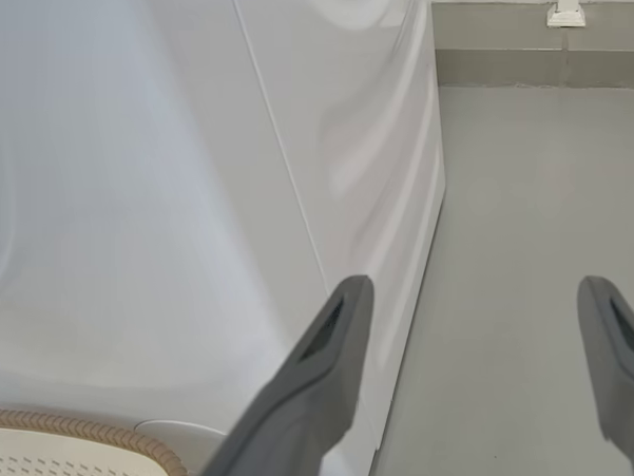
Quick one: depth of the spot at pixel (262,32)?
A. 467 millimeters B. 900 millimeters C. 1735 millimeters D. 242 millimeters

D

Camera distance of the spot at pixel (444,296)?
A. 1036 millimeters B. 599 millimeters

B

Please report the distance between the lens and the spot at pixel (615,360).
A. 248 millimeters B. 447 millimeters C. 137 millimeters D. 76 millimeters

D

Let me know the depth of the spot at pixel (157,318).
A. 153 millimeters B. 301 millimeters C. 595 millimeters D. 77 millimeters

B

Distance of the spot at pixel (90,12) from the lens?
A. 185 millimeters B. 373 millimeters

A

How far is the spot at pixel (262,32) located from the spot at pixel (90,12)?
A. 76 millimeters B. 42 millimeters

A

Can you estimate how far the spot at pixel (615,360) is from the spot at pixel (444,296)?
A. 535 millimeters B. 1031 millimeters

A

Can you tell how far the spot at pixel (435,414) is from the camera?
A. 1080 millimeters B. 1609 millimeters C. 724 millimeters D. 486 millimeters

D

